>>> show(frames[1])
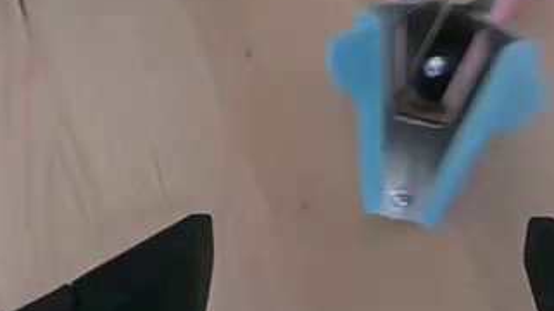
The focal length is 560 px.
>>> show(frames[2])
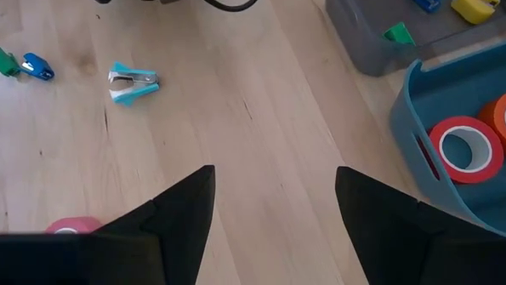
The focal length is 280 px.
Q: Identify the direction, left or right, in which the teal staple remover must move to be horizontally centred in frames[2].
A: right
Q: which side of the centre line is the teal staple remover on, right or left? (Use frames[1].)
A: right
